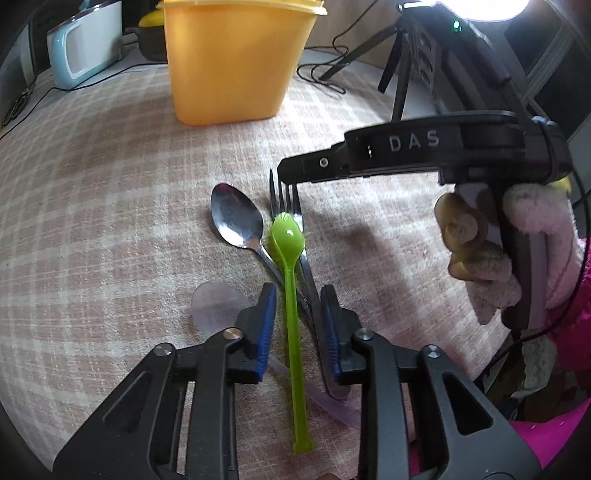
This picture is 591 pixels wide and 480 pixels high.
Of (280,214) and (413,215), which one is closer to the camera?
(280,214)

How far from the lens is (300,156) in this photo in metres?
0.140

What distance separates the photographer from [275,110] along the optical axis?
0.225m

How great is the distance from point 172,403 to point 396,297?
0.176 meters

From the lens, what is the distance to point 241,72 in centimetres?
15.8

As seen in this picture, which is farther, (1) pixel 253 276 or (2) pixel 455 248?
(1) pixel 253 276

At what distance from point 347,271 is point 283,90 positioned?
18.9cm

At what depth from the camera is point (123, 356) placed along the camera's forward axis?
101 millimetres

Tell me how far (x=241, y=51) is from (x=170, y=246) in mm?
163

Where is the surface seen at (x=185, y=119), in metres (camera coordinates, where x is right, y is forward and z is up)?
(-0.112, 0.190, 0.115)

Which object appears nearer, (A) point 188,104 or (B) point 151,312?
(B) point 151,312

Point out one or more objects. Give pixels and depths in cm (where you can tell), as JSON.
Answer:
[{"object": "metal spoon", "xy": [236, 218], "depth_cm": 15.9}, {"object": "clear spoon", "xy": [217, 306]}, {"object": "yellow tub", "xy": [236, 63], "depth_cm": 14.6}, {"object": "fork", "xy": [286, 201], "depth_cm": 18.3}, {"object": "green spoon", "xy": [292, 314], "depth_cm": 13.9}, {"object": "checked cloth", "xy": [92, 222]}]

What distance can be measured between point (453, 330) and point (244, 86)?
1.015 ft

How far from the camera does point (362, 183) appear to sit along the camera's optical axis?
222mm

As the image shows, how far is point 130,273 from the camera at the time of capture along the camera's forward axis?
0.417ft

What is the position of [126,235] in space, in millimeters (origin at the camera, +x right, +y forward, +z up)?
(-128, 137, -1)

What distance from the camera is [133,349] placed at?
106 mm

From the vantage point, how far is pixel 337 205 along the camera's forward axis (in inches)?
7.86
